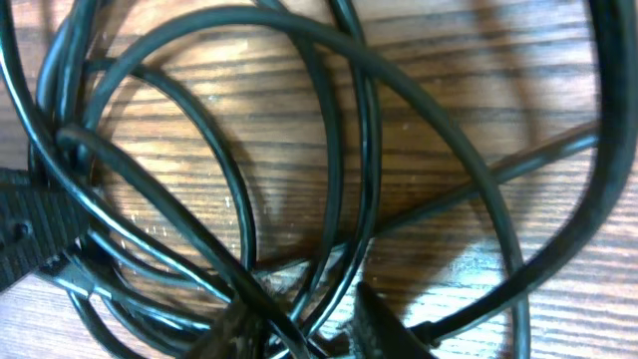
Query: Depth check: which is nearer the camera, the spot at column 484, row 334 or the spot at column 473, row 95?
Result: Looks like the spot at column 473, row 95.
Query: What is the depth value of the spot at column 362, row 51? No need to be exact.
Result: Estimated at 8cm.
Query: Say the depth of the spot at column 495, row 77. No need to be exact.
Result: Its depth is about 7cm.
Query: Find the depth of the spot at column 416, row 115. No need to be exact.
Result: Looks like 8cm.
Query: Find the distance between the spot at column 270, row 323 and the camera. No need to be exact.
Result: Looks like 8cm.
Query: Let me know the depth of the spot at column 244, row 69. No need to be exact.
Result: Roughly 9cm from the viewpoint.
